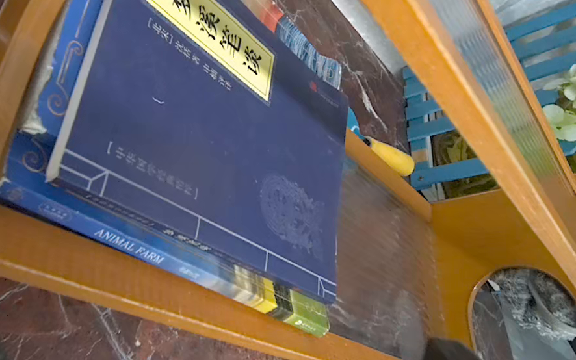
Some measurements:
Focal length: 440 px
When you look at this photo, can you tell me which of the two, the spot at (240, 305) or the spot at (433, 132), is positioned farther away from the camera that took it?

the spot at (433, 132)

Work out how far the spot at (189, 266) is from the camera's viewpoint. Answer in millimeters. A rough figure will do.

195 mm

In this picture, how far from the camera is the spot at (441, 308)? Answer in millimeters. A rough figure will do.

502 mm

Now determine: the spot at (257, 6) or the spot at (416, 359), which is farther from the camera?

the spot at (416, 359)

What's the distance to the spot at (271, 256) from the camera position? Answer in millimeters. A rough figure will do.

227 mm

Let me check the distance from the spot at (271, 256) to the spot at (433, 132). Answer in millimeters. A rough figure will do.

457 mm

